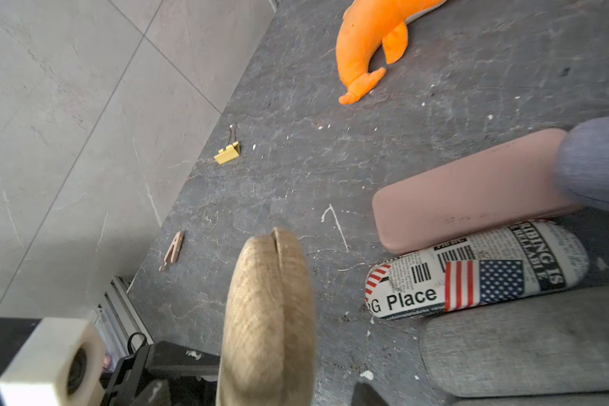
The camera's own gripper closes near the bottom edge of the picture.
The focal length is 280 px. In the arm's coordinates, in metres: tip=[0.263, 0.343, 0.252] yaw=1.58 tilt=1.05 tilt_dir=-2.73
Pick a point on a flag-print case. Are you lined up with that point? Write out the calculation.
Flag-print case: pixel (484, 274)
Where the gripper would land if it went straight down: (403, 390)
Offset right in the picture: about 0.086 m
Offset up in the picture: about 0.079 m
Picture right, in the arm's axes = (cos(yaw), sin(yaw)) = (cos(1.58), sin(1.58)) = (-0.009, 1.000)
Picture up, in the arm's axes = (-sin(yaw), cos(yaw)) = (-1.000, -0.009)
Move = offset right * picture right + offset up * picture up = 0.086 * (-0.009, 1.000) + 0.079 * (-1.000, -0.009) = (-0.080, 0.085) m
Target = tip + move = (0.263, 0.343) + (-0.080, 0.085) = (0.183, 0.428) m
Length of the move = sqrt((-0.080)^2 + 0.085^2) = 0.117 m
Lined up (within 0.02 m)? 0.117 >= 0.02, so no
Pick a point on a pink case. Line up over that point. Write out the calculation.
Pink case: pixel (461, 201)
Where the gripper would land if it went straight down: (403, 390)
Offset right in the picture: about 0.087 m
Offset up in the picture: about 0.146 m
Picture right, in the arm's axes = (cos(yaw), sin(yaw)) = (cos(1.58), sin(1.58)) = (-0.009, 1.000)
Picture up, in the arm's axes = (-sin(yaw), cos(yaw)) = (-1.000, -0.009)
Move = offset right * picture right + offset up * picture up = 0.087 * (-0.009, 1.000) + 0.146 * (-1.000, -0.009) = (-0.147, 0.086) m
Target = tip + move = (0.263, 0.343) + (-0.147, 0.086) = (0.116, 0.429) m
Length of the move = sqrt((-0.147)^2 + 0.086^2) = 0.170 m
Lined up before moving (within 0.02 m)? 0.170 >= 0.02, so no
